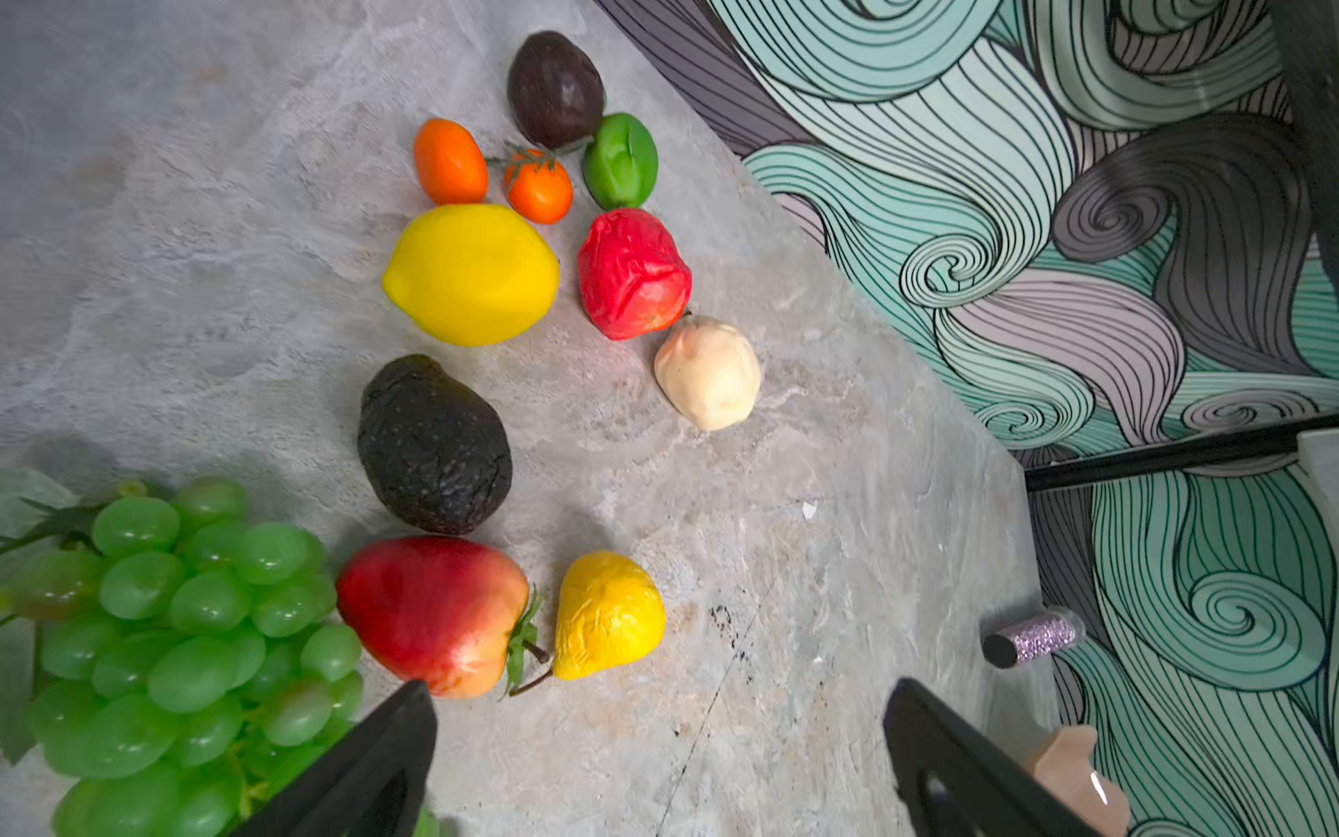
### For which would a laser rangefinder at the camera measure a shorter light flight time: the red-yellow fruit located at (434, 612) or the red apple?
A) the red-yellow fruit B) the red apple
A

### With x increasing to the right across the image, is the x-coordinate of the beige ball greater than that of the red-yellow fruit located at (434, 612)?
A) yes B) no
A

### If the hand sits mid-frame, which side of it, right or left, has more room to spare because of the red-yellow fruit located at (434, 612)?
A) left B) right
B

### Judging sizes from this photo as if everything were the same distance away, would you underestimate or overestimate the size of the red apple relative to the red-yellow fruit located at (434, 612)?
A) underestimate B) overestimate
A

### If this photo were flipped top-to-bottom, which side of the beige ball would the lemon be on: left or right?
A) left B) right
A

